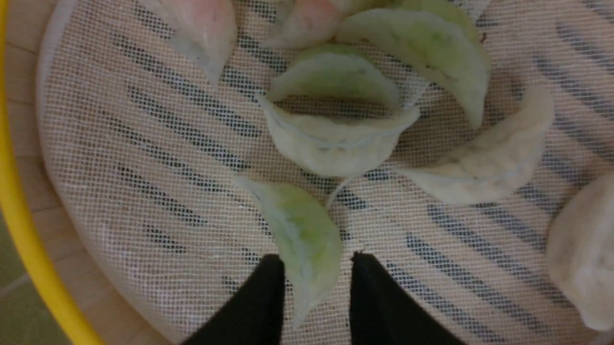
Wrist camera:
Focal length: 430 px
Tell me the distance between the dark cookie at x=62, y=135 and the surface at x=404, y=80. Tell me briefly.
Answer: I don't see the dark cookie anywhere in the frame.
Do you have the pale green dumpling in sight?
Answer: yep
